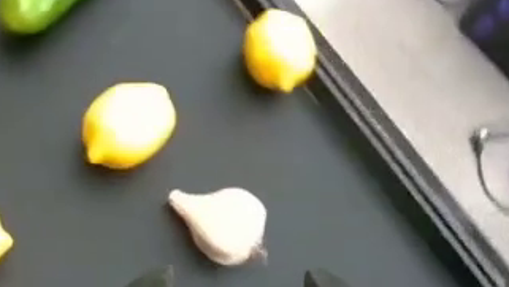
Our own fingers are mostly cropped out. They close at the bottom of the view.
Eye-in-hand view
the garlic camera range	32.2 cm.
